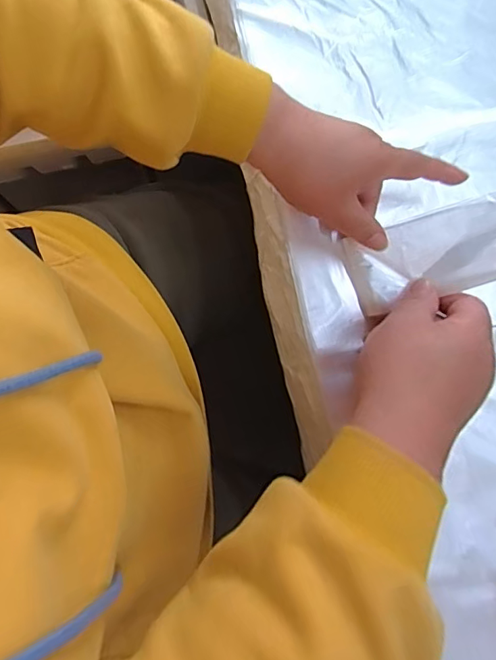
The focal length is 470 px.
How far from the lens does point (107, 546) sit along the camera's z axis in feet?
0.944

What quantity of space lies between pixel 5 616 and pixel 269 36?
1.381 ft

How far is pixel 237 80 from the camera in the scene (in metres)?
0.266

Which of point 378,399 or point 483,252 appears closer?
point 378,399

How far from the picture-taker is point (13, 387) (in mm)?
200

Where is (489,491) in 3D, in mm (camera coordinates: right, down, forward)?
(164, 101, 412)

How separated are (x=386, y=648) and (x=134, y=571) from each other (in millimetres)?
175

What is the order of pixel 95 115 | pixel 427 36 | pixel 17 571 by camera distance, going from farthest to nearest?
pixel 427 36 > pixel 95 115 > pixel 17 571

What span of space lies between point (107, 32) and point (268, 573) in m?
0.299

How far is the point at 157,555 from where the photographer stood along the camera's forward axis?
0.374 m

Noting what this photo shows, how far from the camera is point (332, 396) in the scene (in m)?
0.386

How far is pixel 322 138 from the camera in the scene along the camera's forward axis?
0.987 ft

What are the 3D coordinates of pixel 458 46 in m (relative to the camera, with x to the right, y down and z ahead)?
(0.184, -0.254, 0.399)

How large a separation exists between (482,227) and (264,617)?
0.275 meters

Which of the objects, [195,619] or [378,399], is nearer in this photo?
[195,619]

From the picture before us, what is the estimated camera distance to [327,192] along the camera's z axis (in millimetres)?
311

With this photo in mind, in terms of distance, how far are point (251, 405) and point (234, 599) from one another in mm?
270

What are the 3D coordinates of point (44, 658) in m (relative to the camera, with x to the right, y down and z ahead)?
(-0.078, 0.115, 0.202)

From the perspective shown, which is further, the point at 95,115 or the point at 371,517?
the point at 371,517

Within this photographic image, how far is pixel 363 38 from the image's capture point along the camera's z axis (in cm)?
38.7

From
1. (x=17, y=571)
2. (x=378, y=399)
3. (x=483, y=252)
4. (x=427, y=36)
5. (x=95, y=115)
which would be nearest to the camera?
(x=17, y=571)

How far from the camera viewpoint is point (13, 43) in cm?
21.2

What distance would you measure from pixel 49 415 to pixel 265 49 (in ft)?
1.115
